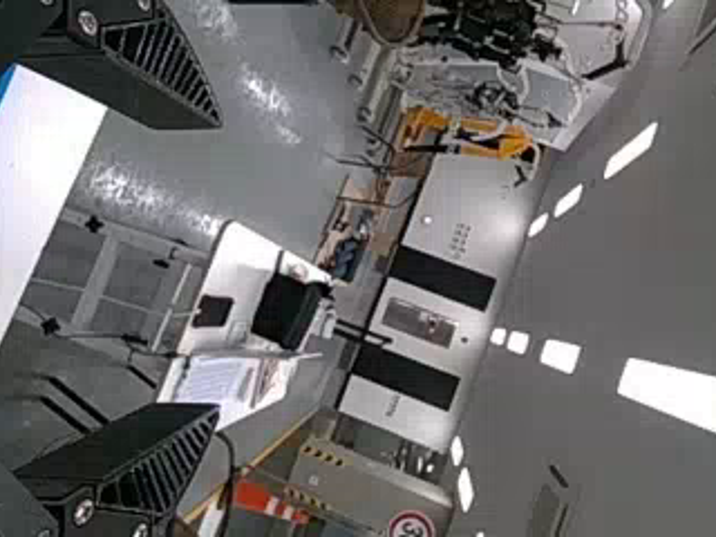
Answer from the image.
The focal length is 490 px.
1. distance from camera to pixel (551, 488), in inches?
152.6in.
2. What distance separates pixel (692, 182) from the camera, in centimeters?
334.2cm.
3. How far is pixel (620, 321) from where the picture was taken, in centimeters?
370.5cm.
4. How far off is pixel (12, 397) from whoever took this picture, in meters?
1.688m.
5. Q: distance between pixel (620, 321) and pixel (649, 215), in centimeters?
94.9cm.
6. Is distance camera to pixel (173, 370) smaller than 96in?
Yes.
